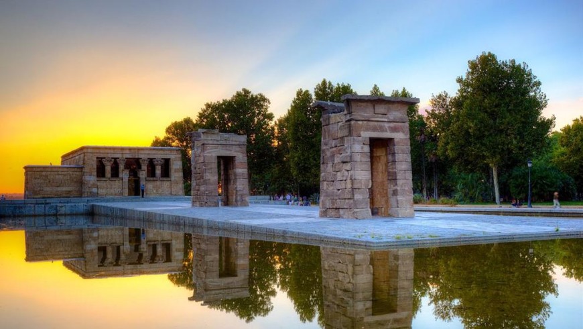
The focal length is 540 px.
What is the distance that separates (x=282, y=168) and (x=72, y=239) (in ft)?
145

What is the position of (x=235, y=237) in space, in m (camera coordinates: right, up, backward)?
(-1.50, -1.94, -14.56)

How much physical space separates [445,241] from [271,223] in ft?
20.0

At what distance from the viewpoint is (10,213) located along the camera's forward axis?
34.2m

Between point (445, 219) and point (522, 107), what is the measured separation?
26.2m

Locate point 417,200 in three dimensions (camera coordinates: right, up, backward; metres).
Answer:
(9.95, -2.82, -42.91)

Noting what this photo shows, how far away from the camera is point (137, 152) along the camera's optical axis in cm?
4906

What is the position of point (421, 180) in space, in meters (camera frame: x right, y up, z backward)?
(14.87, -1.87, -62.19)

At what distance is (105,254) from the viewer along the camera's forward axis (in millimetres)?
11930

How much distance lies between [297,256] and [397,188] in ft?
30.4

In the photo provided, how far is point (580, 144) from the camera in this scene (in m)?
47.9

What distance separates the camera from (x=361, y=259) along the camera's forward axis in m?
9.12

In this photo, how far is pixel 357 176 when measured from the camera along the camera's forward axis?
1783 cm

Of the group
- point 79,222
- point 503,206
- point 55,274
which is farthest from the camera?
point 503,206

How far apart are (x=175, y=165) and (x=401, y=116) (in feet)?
115

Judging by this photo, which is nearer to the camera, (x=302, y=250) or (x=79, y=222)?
(x=302, y=250)

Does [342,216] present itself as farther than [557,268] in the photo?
Yes

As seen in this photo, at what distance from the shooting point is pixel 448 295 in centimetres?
639

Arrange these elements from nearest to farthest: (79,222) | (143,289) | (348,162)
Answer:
(143,289) < (348,162) < (79,222)

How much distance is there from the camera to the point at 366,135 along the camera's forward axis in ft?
59.2

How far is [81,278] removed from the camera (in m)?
8.45

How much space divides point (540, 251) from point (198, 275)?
20.8ft

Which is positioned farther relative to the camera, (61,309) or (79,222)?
(79,222)
